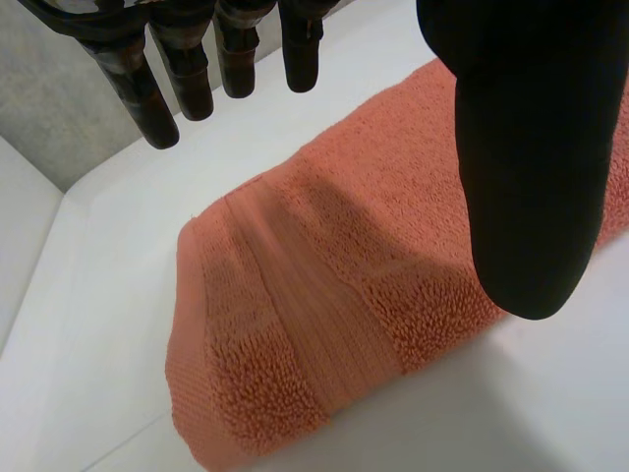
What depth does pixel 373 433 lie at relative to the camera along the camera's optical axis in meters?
0.138

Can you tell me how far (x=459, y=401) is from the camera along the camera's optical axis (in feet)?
0.437

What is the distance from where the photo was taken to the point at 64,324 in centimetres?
29.4

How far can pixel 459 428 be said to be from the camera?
0.419 feet

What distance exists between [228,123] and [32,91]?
308 mm

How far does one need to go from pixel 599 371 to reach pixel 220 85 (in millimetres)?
630

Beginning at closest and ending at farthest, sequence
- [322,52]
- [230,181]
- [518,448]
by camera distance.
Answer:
[518,448] < [230,181] < [322,52]

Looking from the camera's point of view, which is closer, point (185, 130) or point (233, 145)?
point (233, 145)

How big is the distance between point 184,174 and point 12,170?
0.283m

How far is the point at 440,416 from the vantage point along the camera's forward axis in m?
0.132

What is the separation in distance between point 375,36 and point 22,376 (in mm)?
487

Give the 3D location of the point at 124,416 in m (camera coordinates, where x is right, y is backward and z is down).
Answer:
(-0.098, -0.196, 0.091)

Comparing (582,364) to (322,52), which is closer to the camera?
(582,364)

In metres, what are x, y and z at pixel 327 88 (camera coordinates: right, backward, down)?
(0.013, -0.413, -0.161)

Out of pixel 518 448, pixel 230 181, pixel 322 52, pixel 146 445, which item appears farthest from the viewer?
pixel 322 52

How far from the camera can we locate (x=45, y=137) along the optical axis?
1.885 feet

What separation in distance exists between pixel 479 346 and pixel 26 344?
1.086 ft

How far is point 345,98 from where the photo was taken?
1.223 feet

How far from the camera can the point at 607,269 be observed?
143 millimetres

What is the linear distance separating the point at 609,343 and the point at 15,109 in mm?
707

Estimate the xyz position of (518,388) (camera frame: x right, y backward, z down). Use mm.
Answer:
(68, -128, 50)

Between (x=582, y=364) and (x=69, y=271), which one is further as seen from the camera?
(x=69, y=271)

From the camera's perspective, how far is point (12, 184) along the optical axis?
49.0cm
